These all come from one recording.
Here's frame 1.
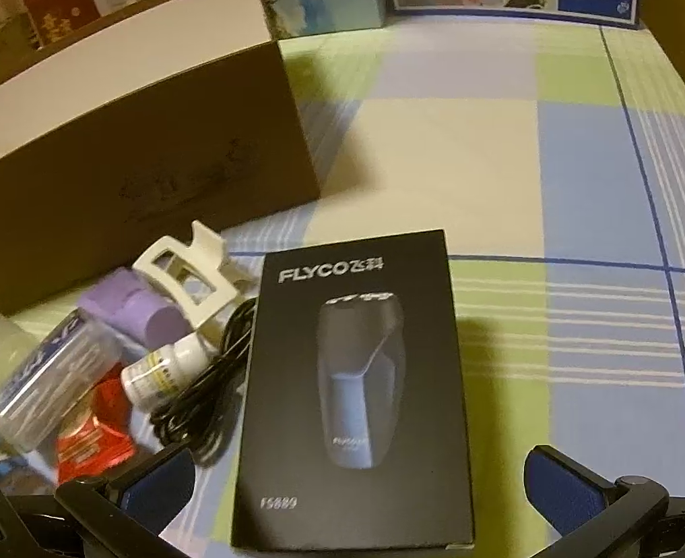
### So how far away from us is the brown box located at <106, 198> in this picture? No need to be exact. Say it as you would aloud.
Eleven inches

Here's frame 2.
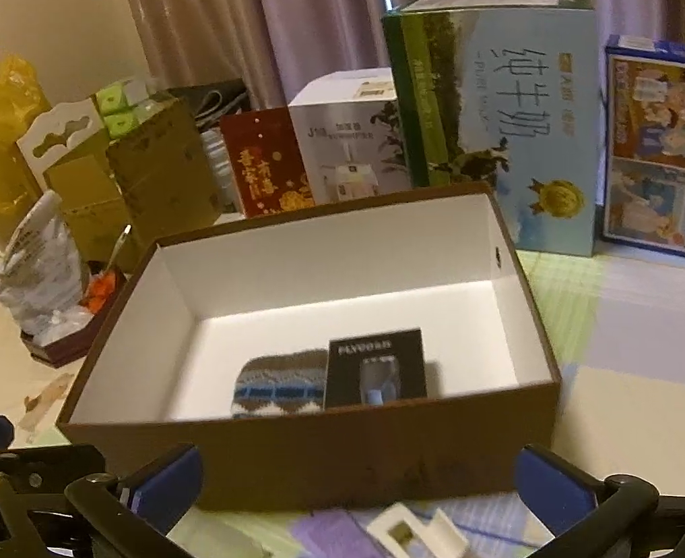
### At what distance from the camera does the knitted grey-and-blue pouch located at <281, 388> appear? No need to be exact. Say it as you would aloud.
Sixteen inches

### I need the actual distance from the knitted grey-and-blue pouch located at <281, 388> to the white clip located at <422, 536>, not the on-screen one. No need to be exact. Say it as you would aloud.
Seven inches

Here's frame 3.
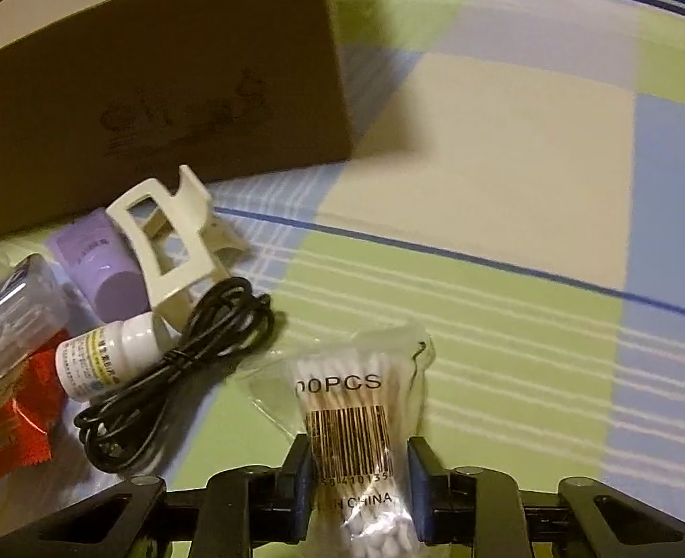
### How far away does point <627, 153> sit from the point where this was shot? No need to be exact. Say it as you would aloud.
Nine inches

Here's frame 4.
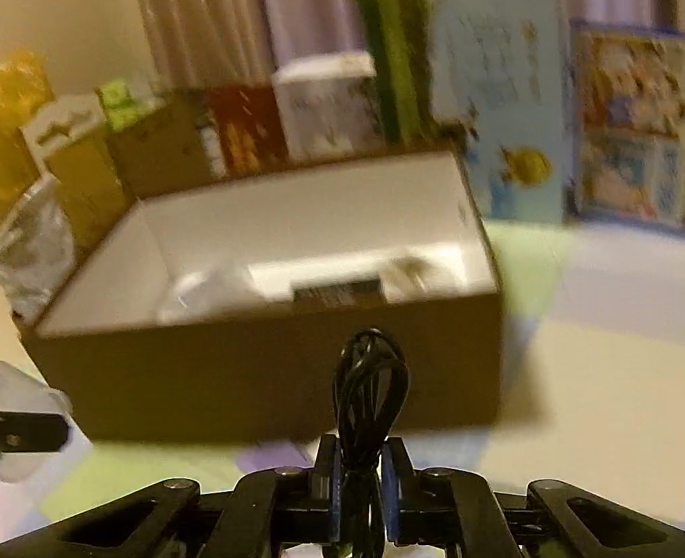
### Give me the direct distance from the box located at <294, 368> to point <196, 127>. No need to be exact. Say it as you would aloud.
Fifty-two inches

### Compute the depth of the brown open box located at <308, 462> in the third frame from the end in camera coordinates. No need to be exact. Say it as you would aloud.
Twelve inches

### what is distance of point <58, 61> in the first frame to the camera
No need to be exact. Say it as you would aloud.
Sixteen inches

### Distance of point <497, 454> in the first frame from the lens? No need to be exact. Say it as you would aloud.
Eight inches

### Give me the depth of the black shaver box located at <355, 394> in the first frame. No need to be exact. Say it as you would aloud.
Seven inches

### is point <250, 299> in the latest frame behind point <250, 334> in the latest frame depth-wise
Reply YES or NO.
YES

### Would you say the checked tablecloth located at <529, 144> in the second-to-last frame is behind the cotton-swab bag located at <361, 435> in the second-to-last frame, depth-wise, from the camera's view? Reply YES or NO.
YES

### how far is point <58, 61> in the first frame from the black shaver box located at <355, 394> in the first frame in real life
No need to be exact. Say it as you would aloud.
Eighteen inches

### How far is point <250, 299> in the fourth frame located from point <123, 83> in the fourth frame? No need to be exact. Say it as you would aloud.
Forty-seven inches

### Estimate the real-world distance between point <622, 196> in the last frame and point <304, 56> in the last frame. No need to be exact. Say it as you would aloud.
Fifty-one inches

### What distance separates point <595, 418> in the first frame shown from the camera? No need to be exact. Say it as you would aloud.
Eight inches

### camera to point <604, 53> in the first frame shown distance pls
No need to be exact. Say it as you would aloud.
Sixteen inches

